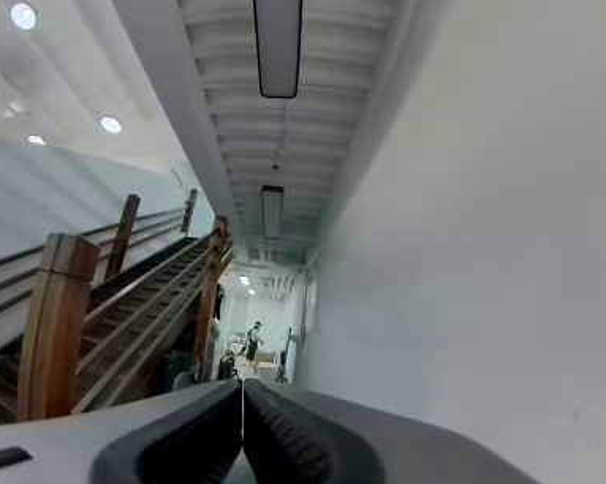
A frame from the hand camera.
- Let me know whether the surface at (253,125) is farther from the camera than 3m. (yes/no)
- no
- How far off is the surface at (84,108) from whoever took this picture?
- The distance from the camera to the surface at (84,108) comes out to 1.79m.
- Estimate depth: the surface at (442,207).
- Measured from the camera, the surface at (442,207) is 0.73m away.
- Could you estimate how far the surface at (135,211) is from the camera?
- The surface at (135,211) sits 3.10m from the camera.
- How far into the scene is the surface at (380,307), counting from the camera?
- Relative to the camera, the surface at (380,307) sits at a depth of 1.08m.
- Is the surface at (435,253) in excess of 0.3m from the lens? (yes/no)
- yes
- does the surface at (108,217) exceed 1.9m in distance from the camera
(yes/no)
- yes
